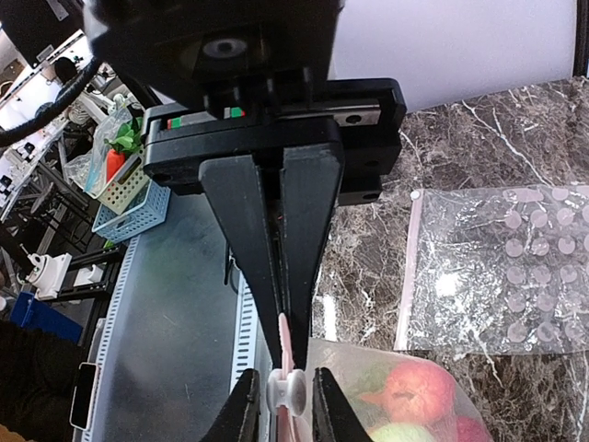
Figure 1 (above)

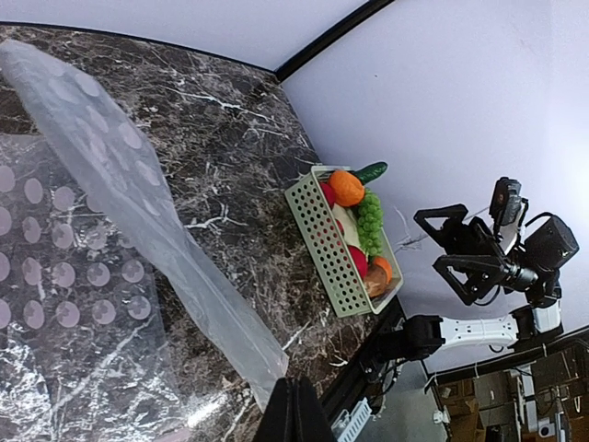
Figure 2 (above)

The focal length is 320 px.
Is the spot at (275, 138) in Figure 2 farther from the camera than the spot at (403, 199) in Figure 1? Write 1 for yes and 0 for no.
1
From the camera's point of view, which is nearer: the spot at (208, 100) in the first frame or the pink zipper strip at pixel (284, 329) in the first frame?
spot at (208, 100) in the first frame
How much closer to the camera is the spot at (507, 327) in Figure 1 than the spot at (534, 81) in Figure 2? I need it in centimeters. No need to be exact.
22
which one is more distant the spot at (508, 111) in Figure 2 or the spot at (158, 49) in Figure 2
spot at (508, 111) in Figure 2
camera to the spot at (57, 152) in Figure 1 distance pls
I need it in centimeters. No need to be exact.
294
